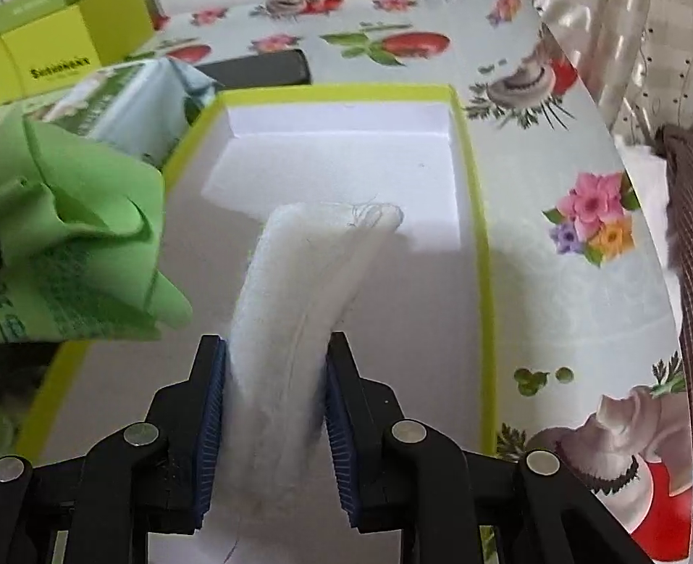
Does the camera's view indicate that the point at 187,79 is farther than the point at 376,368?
Yes

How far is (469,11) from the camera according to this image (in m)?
0.382

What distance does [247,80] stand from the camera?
0.326 m

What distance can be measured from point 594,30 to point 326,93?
39.2cm

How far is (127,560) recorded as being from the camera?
0.050 meters

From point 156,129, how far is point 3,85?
1.316 feet

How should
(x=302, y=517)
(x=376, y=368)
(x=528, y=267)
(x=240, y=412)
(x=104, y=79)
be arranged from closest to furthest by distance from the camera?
(x=240, y=412) < (x=302, y=517) < (x=376, y=368) < (x=528, y=267) < (x=104, y=79)

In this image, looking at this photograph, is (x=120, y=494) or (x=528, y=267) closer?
(x=120, y=494)

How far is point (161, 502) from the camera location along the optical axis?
0.066 meters

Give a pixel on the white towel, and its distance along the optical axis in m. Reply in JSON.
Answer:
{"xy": [300, 291], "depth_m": 0.126}

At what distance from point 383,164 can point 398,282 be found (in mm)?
87

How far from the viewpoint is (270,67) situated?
34.1cm

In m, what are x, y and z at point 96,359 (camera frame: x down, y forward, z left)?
(0.037, 0.172, 0.107)

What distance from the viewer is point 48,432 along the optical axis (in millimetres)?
134

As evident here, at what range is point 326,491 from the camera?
14.1cm

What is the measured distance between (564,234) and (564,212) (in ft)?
0.047

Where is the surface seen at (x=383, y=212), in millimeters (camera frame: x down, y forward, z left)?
(-21, 134, -11)

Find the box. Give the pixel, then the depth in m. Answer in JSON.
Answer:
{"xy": [482, 248], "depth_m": 0.167}

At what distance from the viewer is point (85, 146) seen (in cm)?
10.6
